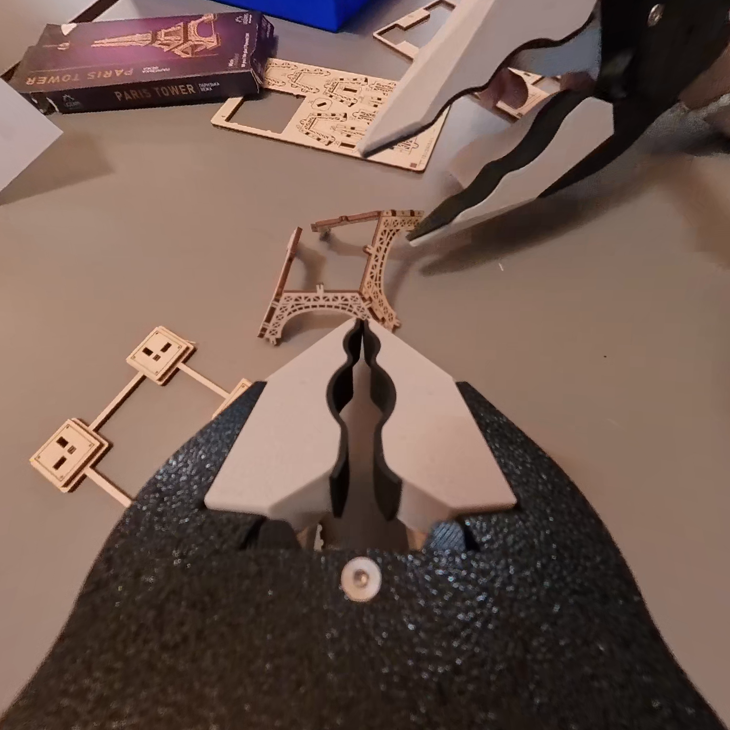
pixel <229, 429> compared to pixel <58, 49>, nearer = Pixel <229, 429>.
pixel <717, 338> depth (from camera) = 171 millimeters.
pixel <32, 632>–pixel <697, 82> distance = 427 millimeters.
pixel <225, 255> compared to pixel <275, 444>, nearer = Pixel <275, 444>.
